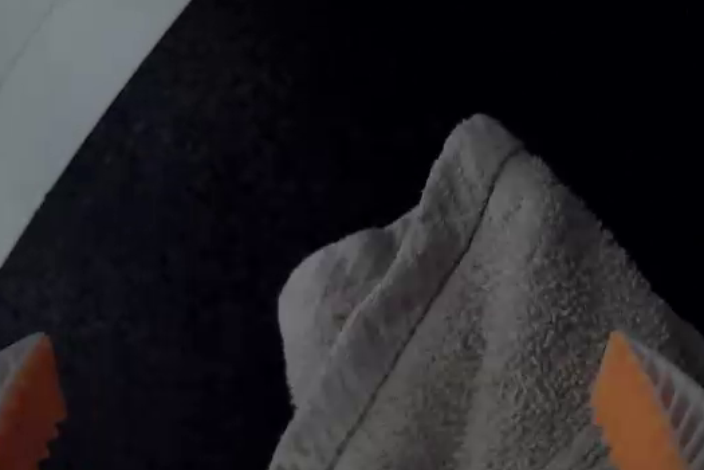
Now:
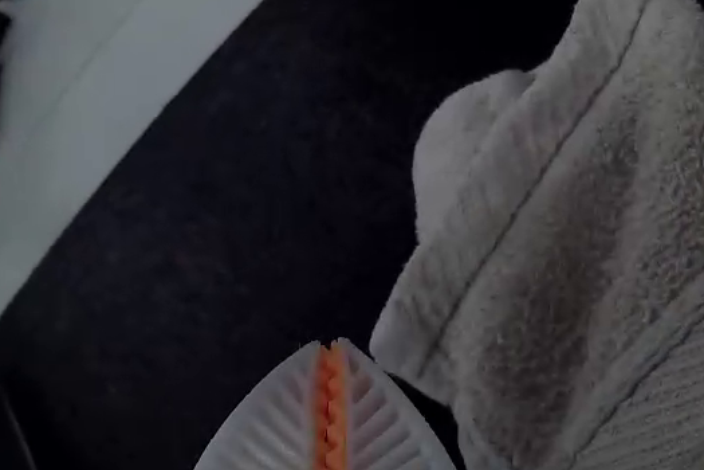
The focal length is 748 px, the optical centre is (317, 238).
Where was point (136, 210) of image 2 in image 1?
[30, 307]
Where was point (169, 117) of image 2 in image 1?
[50, 209]
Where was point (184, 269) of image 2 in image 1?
[82, 372]
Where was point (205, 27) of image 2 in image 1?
[76, 101]
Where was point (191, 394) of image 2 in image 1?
out of view
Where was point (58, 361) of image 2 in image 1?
out of view
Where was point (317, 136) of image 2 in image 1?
[190, 240]
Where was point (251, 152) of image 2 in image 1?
[130, 254]
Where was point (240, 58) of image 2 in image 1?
[110, 148]
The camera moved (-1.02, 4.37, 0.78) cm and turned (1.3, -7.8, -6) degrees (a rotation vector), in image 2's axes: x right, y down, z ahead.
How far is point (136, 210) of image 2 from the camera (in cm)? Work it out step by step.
In image 1: (30, 307)
Lens distortion: too large to triangulate
Estimated depth ≈ 35.5 cm
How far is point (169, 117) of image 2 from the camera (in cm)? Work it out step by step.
In image 1: (50, 209)
Lens distortion: too large to triangulate
Estimated depth ≈ 37.2 cm
